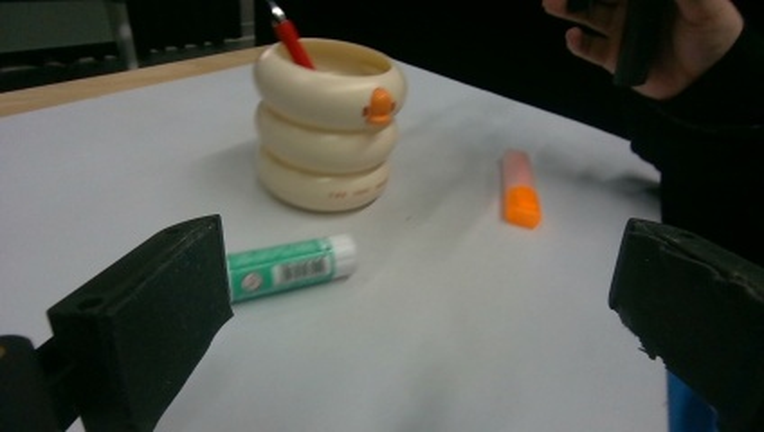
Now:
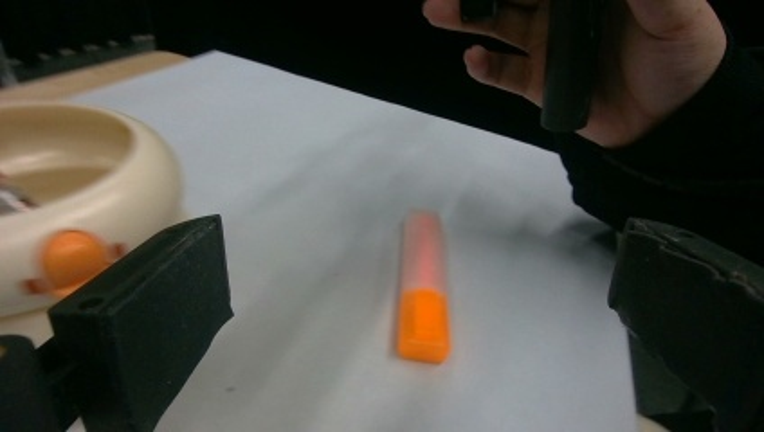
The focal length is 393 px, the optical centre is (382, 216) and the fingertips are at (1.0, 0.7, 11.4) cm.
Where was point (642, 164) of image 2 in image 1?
[685, 114]
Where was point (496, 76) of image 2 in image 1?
[585, 50]
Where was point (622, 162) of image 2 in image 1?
[670, 113]
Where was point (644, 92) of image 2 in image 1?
[685, 58]
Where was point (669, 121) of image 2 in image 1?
[700, 80]
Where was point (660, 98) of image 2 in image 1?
[696, 61]
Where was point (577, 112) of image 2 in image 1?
[639, 73]
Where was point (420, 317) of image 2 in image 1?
[521, 198]
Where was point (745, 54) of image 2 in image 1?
[755, 35]
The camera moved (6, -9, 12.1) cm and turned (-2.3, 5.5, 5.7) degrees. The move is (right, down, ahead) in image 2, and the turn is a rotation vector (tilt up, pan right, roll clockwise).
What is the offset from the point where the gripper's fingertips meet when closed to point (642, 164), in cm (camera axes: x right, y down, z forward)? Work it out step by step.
Same point in image 1: (685, 114)
Lens distortion: small
Corrected for the turn = (685, 114) rotated by (2.3, -5.5, -5.7) degrees = (621, 78)
Shift in y = 78 - 164 = -86 px
Pixels from centre = 78 - 216 = -138 px
Depth = (focal length * move down - pixels from centre * move ahead) / shift = (393 * (-9) - (-138) * 12.1) / (-86) = (-3537 - (-1669.8)) / (-86) = -1867.2 / (-86) = 21.7 cm
Right of the camera = (x - centre x) * depth / focal length = (642 - 382) * 21.7 / 393 = 14.4 cm
Down from the camera = (y - centre y) * depth / focal length = (164 - 216) * 21.7 / 393 = -2.9 cm
From the fingertips = (right, down, depth) - fingertips = (14.4, -2.9, 21.7) - (1.0, 0.7, 11.4) = (13.4, -3.6, 10.3) cm
Between the fingers? no
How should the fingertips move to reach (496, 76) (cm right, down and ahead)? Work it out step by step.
Same point in image 1: (585, 50)
Lens distortion: small
Corrected for the turn = (585, 50) rotated by (2.3, -5.5, -5.7) degrees = (525, 21)
Shift in y = 21 - 76 = -55 px
Pixels from centre = 21 - 216 = -195 px
Depth = (focal length * move down - pixels from centre * move ahead) / shift = (393 * (-9) - (-195) * 12.1) / (-55) = (-3537 - (-2359.5)) / (-55) = -1177.5 / (-55) = 21.4 cm
Right of the camera = (x - centre x) * depth / focal length = (496 - 382) * 21.4 / 393 = 6.2 cm
Down from the camera = (y - centre y) * depth / focal length = (76 - 216) * 21.4 / 393 = -7.6 cm
From the fingertips = (right, down, depth) - fingertips = (6.2, -7.6, 21.4) - (1.0, 0.7, 11.4) = (5.2, -8.3, 10.0) cm
Between the fingers? no
